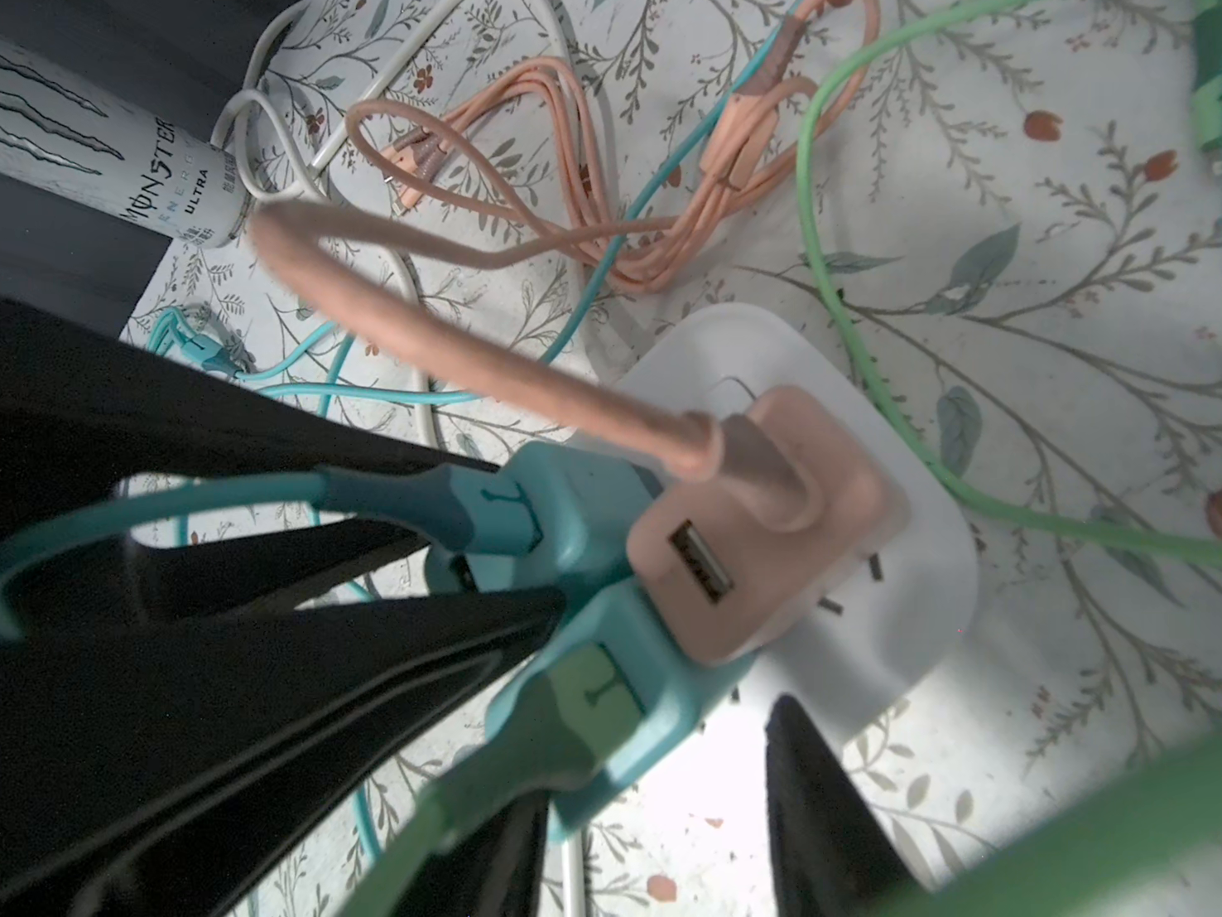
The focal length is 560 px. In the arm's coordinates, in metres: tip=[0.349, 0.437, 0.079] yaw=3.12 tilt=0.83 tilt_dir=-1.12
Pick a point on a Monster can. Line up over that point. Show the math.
Monster can: pixel (68, 147)
Spot straight below the gripper: (657, 725)
Offset right in the picture ≈ -0.313 m
Offset up in the picture ≈ 0.209 m
Picture right, in the arm's axes = (cos(yaw), sin(yaw)) = (cos(3.12), sin(3.12)) = (-1.000, 0.022)
Picture up, in the arm's axes = (-sin(yaw), cos(yaw)) = (-0.022, -1.000)
Move = offset right · picture right + offset up · picture up = -0.313 · (-1.000, 0.022) + 0.209 · (-0.022, -1.000) = (0.308, -0.216) m
Goal = tip + move = (0.349, 0.437) + (0.308, -0.216) = (0.657, 0.221) m
Length of the move = √(0.308² + (-0.216)²) = 0.376 m
Lined up before the move (within 0.02 m)? 0.376 ≥ 0.02, so no
